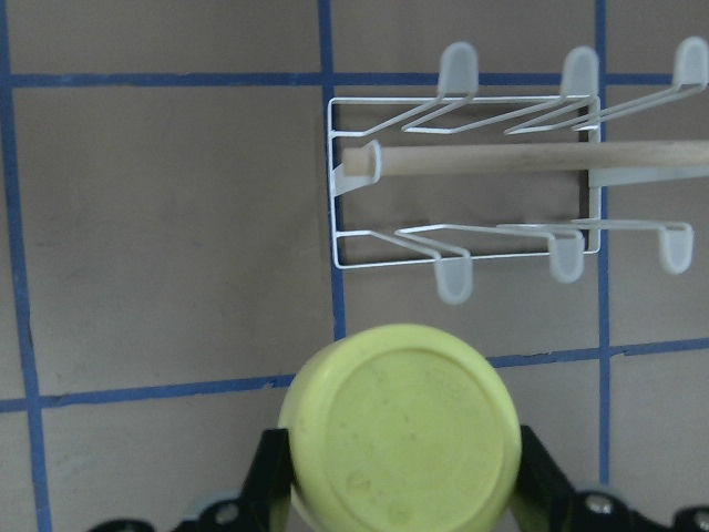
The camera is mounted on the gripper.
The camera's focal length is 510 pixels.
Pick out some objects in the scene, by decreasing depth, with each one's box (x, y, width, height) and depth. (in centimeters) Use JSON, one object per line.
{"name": "white wire rack", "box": [327, 37, 382, 267], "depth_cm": 41.6}
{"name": "wooden rod", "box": [342, 141, 367, 35], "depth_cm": 25.8}

